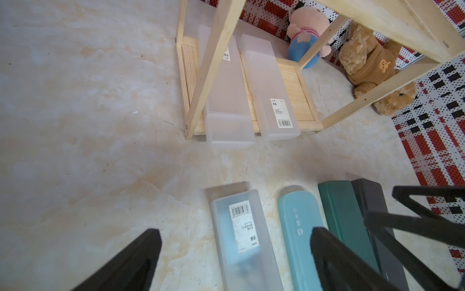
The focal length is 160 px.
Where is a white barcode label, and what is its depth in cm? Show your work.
Pixel: (246, 237)
Edges: (233, 229), (254, 224)
Size in pixels = √((254 − 233)² + (229 − 224)²) = 22 px
True size ≈ 3.0 cm
Depth = focal length × true size ÷ size in pixels = 160 × 3.0 ÷ 22 = 21.8 cm
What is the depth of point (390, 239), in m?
0.141
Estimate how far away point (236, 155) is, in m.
0.282
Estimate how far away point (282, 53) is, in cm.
46.3
